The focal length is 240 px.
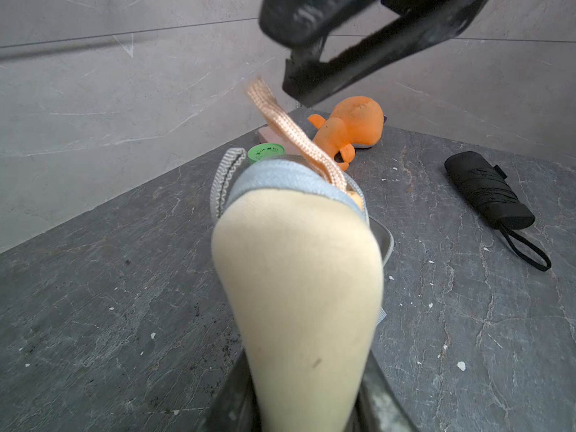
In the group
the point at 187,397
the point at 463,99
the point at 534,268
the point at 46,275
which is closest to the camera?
the point at 187,397

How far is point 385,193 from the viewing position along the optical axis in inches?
15.90

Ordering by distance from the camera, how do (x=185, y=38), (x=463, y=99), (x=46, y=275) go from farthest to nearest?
(x=463, y=99) > (x=185, y=38) > (x=46, y=275)

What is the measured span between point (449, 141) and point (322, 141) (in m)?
0.301

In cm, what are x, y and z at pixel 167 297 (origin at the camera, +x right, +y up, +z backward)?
(-14.0, -8.9, -29.9)

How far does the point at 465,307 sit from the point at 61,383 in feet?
1.310

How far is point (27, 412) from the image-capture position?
0.756 feet

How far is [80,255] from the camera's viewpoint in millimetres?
365

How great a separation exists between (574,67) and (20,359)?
0.876 metres

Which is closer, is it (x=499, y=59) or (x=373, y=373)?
(x=373, y=373)

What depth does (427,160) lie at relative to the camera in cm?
46.9

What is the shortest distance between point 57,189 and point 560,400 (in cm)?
66.2

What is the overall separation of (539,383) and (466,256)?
132 millimetres

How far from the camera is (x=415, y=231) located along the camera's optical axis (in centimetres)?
33.4

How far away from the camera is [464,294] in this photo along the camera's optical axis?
259 millimetres

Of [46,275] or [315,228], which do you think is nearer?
[315,228]

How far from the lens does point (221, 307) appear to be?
28.2cm

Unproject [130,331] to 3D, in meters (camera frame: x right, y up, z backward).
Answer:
(-0.164, -0.113, -0.273)

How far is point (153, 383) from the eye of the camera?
23.4 cm

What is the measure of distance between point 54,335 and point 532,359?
473mm

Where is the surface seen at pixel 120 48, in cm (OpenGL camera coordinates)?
(-27.7, 26.3, -41.6)

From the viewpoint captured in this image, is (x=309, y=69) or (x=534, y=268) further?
(x=534, y=268)

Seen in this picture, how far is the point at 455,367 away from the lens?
212 mm
